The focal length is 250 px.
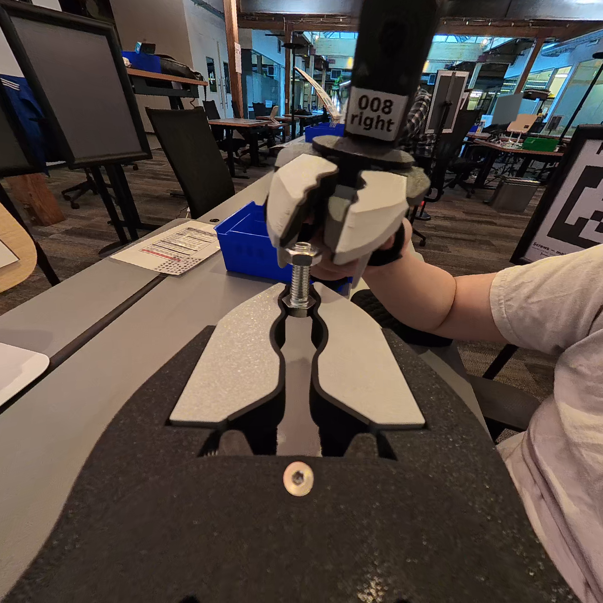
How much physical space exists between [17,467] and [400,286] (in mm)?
462

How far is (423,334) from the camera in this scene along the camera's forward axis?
1.378 feet

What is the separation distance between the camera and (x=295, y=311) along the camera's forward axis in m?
0.111

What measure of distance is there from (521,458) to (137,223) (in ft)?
9.516

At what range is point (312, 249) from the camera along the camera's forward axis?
0.103 m

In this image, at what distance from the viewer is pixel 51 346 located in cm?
37.8

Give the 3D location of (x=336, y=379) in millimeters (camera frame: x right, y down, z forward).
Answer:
(10, 23, 75)

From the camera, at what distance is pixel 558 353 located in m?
0.306

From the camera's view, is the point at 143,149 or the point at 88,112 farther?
the point at 143,149

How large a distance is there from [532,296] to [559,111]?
706.7 centimetres

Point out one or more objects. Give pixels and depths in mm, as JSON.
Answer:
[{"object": "grey table", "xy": [135, 342], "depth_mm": 393}, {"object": "blue bin", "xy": [243, 241], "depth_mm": 511}, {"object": "silver nut", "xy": [300, 253], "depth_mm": 99}, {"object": "silver bolt", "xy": [299, 280], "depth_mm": 106}, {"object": "printed sheet", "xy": [182, 244], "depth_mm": 663}]

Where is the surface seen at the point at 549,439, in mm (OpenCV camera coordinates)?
(276, 153, 282)

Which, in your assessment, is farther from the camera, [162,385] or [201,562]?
[162,385]

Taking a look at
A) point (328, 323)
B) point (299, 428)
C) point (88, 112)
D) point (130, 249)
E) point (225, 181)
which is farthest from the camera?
point (225, 181)

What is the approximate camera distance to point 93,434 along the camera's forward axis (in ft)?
0.933

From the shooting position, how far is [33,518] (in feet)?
0.741

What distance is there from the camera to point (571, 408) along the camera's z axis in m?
0.262

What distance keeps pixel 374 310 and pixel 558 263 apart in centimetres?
24.5
